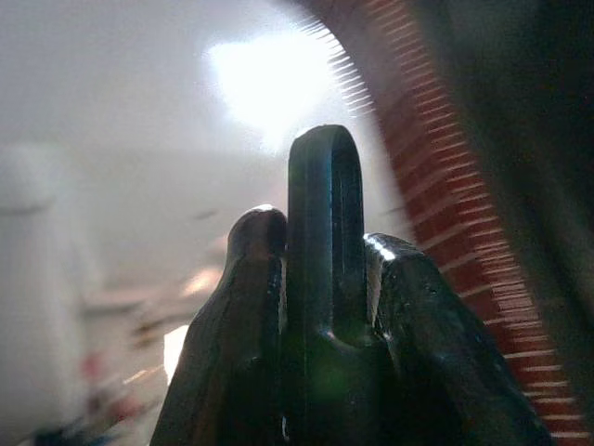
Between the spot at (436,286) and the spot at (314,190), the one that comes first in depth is the spot at (436,286).
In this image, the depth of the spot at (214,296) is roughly 7 cm.
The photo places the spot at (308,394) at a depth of 7 cm.
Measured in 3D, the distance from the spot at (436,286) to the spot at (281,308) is 3 cm.
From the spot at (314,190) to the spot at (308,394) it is 4 cm.
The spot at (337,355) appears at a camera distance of 7 cm.
